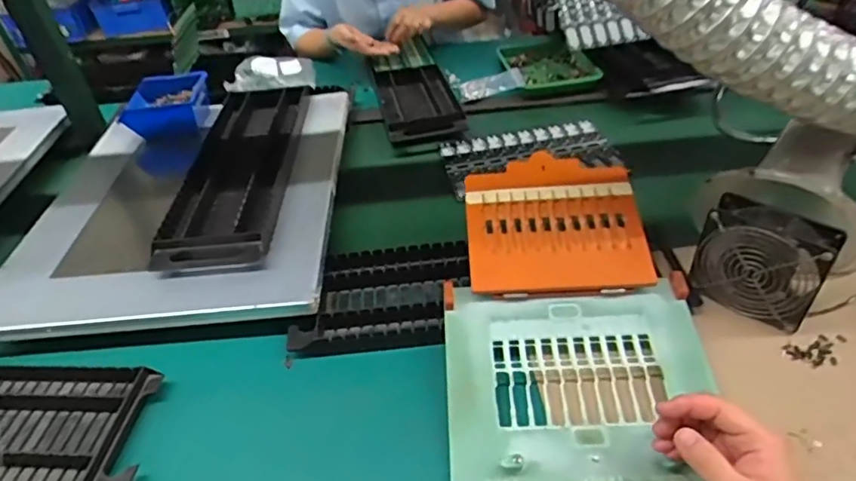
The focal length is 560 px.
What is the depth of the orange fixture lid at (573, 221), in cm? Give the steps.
Opposite edges: (466, 221), (643, 223)
Real span ≈ 20.9 cm
Span in the image = sqrt((643 - 466)^2 + (223 - 221)^2) = 177 px
Distance from the camera = focal length * real span / span in the image = 560 * 20.9 / 177 = 66.1 cm
